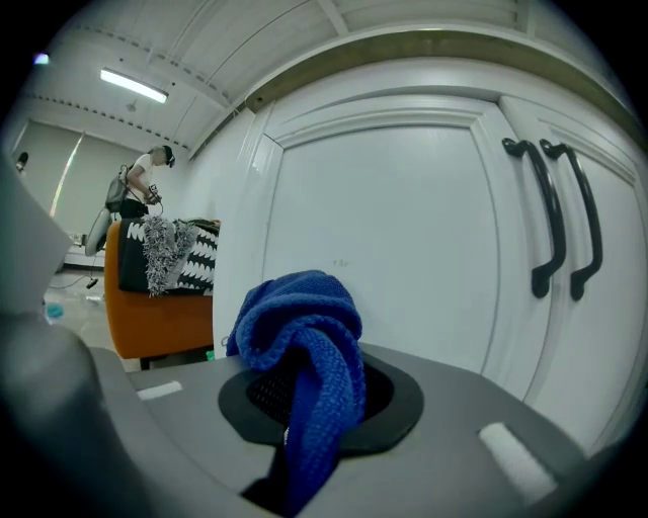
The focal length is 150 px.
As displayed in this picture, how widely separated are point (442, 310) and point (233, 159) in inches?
74.57

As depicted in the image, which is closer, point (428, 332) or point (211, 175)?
point (428, 332)

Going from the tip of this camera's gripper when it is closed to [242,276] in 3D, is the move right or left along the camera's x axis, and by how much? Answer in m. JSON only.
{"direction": "left", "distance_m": 0.084}

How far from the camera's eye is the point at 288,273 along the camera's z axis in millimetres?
131

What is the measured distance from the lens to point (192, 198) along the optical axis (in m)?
1.785

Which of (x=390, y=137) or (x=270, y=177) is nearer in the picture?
(x=390, y=137)

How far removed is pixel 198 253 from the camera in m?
0.377

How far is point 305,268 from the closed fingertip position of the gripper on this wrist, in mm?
51

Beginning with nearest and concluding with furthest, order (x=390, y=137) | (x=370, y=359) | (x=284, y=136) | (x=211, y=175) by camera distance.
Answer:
(x=370, y=359)
(x=390, y=137)
(x=284, y=136)
(x=211, y=175)

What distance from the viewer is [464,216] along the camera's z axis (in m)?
0.075

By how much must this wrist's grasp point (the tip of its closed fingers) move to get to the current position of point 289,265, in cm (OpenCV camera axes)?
(-2.4, -5.0, 2.4)

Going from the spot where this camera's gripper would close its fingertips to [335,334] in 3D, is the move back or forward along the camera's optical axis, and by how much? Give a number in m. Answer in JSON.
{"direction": "back", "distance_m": 0.035}

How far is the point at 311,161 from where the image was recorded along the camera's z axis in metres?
0.132

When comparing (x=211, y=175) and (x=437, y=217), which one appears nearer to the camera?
(x=437, y=217)

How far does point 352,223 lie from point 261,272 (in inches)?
3.86

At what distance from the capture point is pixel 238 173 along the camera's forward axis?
0.184m

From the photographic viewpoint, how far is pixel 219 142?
166.2 cm

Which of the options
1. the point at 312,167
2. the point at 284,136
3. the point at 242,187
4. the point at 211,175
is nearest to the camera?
the point at 312,167

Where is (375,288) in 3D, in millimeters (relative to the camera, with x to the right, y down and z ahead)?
(33, 18, 97)

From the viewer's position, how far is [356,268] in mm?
104

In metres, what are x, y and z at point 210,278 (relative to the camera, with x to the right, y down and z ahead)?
(-0.340, 0.049, 0.391)

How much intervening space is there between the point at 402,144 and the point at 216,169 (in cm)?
221.1

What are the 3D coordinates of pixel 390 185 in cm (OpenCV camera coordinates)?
(4.7, -5.5, 9.8)

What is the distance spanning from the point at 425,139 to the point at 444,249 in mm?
88

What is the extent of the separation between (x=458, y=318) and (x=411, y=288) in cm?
3.5

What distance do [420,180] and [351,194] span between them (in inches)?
2.01

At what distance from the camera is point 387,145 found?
0.101 metres
